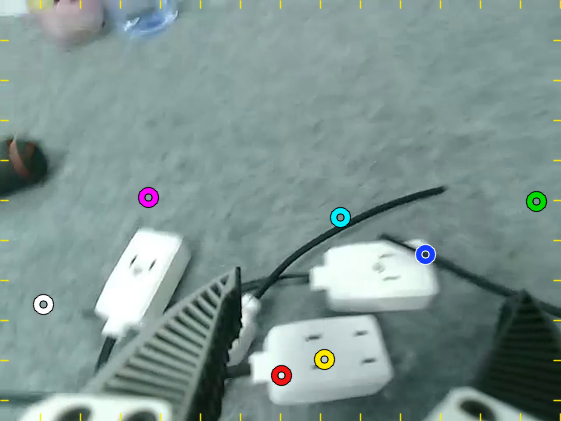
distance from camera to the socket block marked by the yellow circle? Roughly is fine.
16 cm

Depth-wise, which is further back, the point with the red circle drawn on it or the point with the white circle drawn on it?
the point with the white circle drawn on it

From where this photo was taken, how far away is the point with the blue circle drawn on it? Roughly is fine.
19 cm

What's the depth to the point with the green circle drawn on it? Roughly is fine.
21 cm

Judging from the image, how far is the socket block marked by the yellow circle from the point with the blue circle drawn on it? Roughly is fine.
7 cm

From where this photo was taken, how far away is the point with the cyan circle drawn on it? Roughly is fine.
22 cm

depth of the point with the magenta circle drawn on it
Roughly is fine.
24 cm

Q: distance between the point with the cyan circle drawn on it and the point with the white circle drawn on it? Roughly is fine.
17 cm

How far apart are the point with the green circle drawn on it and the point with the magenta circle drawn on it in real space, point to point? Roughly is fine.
22 cm

